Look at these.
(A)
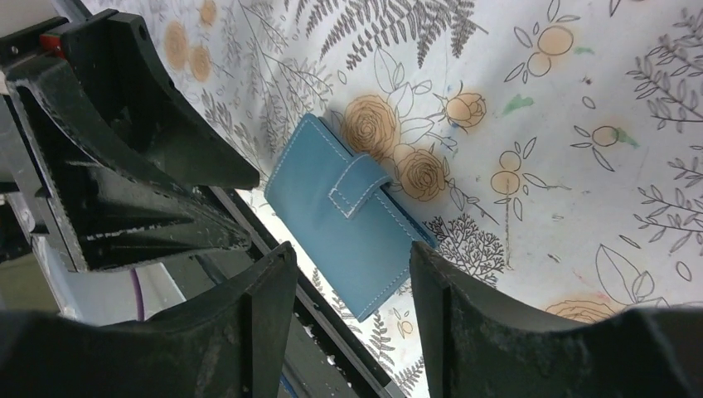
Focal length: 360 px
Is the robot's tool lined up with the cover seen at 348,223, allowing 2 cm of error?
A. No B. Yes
A
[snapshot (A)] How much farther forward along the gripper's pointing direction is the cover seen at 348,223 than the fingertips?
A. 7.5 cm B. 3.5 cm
B
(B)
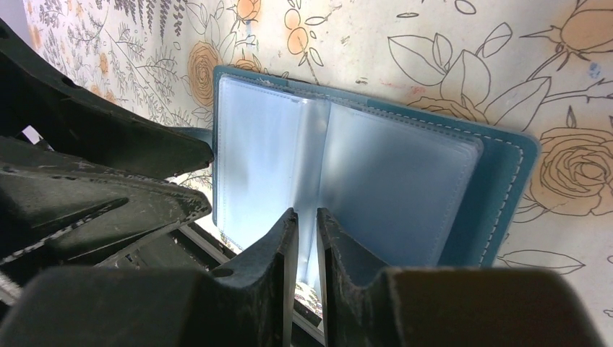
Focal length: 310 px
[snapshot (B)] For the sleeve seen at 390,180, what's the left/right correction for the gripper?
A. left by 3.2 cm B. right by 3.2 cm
B
